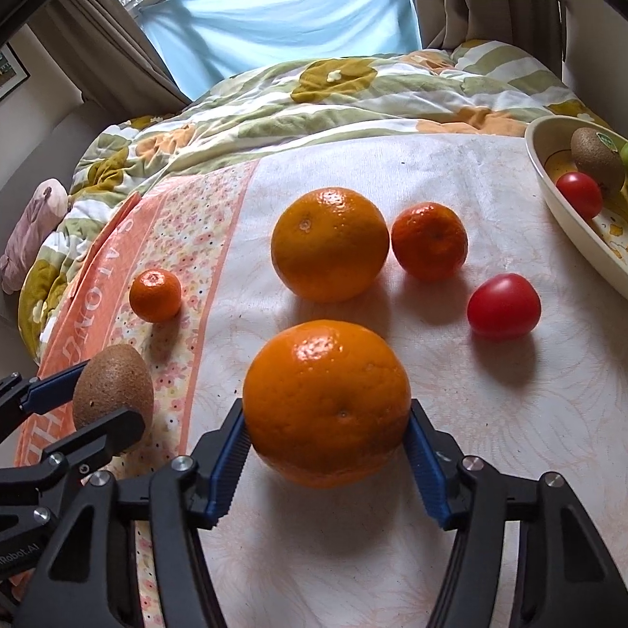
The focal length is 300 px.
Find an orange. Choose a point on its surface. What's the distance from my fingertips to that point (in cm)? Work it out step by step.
Where the fingertips would meet: at (328, 411), depth ≈ 12.9 cm
Orange: at (325, 387), depth ≈ 8.1 cm
Forward = object depth - fingertip depth = 8.1 - 12.9 = -4.8 cm
Right of the fingertips ≈ -0.1 cm
Down from the fingertips ≈ -2.1 cm
Distance = √(forward² + right² + down²) = √((-4.8)² + (-0.1)² + (-2.1)²) = 5.2 cm
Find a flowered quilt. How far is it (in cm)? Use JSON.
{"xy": [398, 105], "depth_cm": 50.6}
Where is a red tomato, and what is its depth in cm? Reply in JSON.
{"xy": [506, 308], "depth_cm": 10.7}
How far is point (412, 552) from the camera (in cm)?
9.6
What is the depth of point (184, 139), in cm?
68.8
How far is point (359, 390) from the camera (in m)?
0.08
